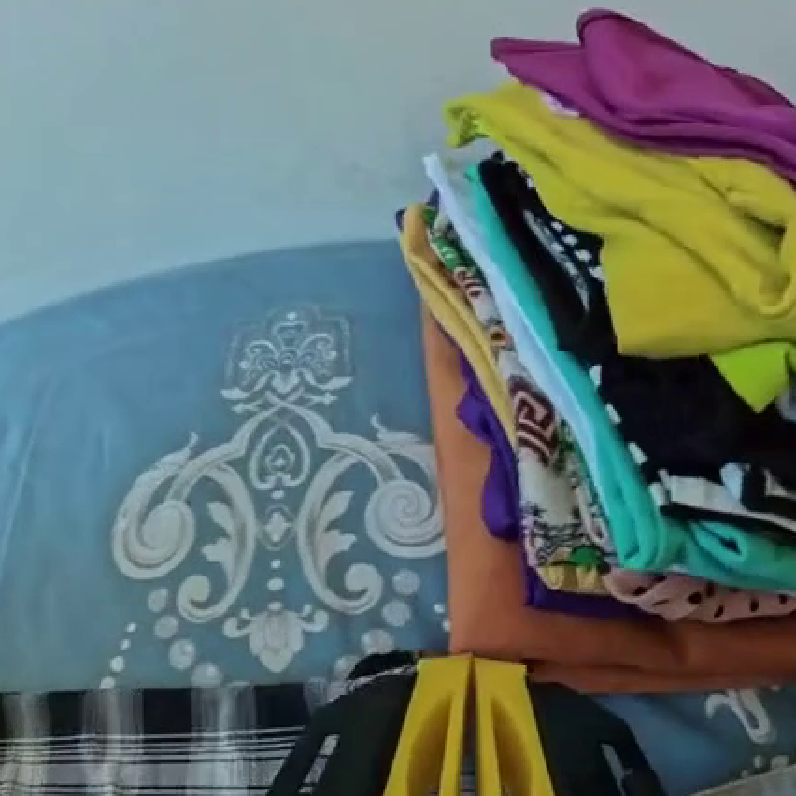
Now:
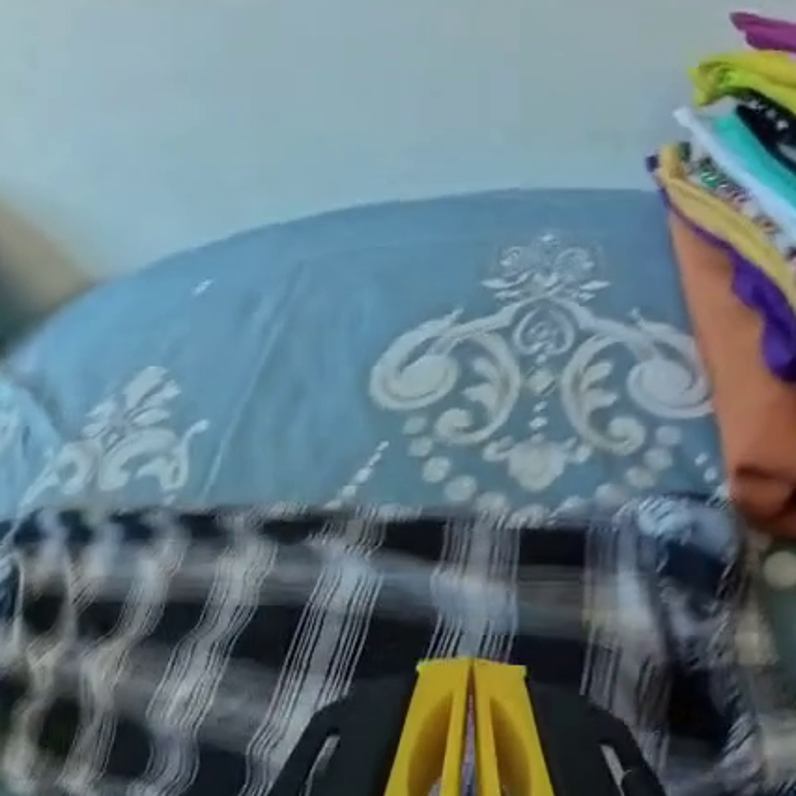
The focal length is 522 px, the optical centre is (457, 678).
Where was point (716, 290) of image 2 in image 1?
[450, 399]
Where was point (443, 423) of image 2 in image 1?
[184, 595]
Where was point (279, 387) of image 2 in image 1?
[30, 552]
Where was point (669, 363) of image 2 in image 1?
[409, 484]
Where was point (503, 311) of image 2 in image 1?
[240, 432]
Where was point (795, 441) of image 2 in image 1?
[515, 619]
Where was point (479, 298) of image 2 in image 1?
[216, 417]
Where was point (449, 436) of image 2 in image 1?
[190, 612]
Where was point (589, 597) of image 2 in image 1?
hidden
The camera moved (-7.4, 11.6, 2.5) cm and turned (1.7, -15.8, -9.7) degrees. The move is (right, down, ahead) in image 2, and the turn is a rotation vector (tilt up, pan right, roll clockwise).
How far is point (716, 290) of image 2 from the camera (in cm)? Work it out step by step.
Same point in image 1: (450, 399)
Lens distortion: too large to triangulate
Depth ≈ 30.0 cm
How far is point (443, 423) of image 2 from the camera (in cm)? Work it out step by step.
Same point in image 1: (184, 595)
Lens distortion: too large to triangulate
Depth ≈ 36.2 cm
